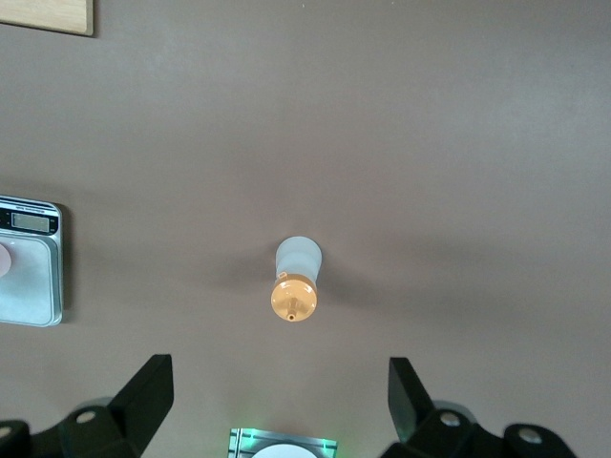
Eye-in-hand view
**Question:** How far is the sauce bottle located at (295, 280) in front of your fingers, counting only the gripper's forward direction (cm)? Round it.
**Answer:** 11cm

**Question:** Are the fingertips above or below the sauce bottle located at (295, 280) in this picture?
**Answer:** below

